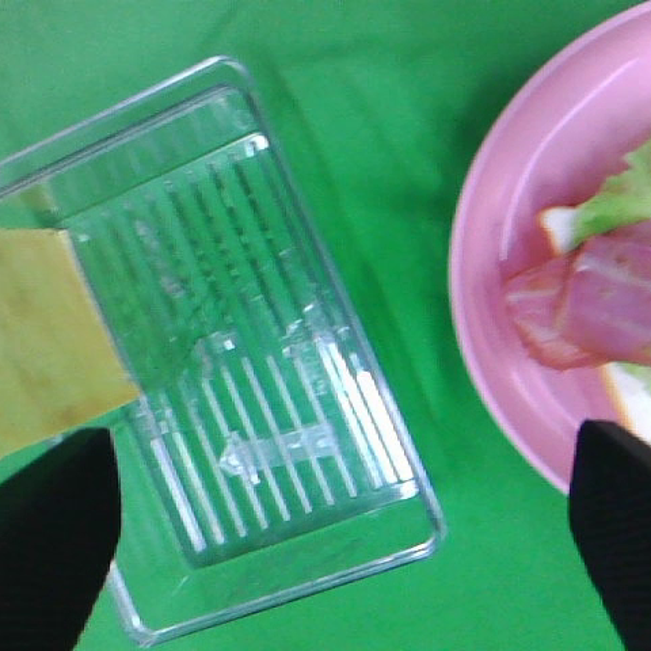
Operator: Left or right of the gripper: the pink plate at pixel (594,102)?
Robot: Right.
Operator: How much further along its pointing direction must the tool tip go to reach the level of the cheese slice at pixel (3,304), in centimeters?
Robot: 15 centimeters.
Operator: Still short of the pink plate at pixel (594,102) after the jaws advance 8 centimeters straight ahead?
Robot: Yes.
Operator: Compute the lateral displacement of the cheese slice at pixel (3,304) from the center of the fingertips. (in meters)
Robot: 0.13 meters left.
